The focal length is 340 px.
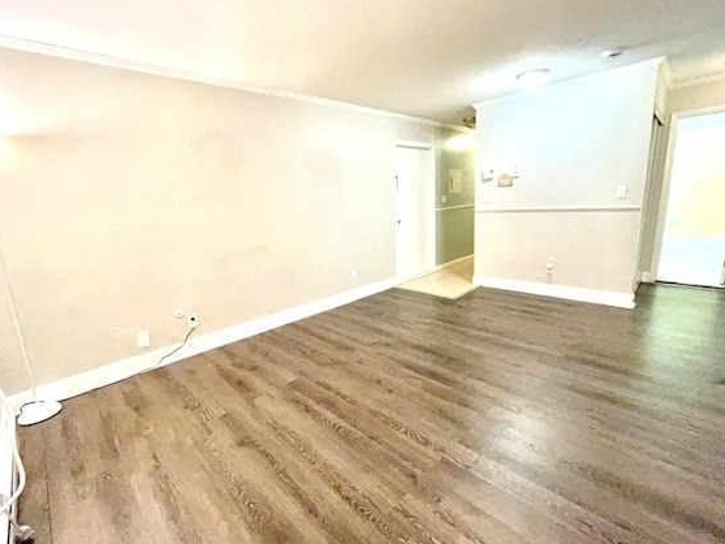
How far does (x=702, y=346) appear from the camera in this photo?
285 cm

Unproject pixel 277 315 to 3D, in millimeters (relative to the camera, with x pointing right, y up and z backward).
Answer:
(-951, -482, -3740)

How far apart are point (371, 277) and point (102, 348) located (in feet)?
10.3

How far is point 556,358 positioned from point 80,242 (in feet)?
12.3

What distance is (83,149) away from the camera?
239cm

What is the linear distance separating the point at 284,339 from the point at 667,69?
4633mm

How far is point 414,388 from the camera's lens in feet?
7.91

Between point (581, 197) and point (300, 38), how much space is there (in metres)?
3.34

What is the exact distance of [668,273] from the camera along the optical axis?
16.4ft

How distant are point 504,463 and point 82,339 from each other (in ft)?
9.75

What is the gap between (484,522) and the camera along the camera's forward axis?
1.42 meters

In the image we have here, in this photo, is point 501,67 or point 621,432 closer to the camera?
point 621,432

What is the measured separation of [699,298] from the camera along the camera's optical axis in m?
3.96

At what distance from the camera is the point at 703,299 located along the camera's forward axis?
3920 millimetres

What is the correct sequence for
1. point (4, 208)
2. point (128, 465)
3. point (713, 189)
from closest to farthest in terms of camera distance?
point (128, 465)
point (4, 208)
point (713, 189)

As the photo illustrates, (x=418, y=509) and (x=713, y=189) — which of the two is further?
(x=713, y=189)

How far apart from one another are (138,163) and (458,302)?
358 centimetres

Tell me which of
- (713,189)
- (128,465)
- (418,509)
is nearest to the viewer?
(418,509)

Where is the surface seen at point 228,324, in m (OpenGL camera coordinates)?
(-1.34, -0.52, -3.33)

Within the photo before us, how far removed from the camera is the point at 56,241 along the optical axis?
2343 millimetres

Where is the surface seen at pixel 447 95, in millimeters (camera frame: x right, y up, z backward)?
(963, 2041, -3994)

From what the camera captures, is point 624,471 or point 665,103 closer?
point 624,471

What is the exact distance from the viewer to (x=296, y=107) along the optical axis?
3.65 meters
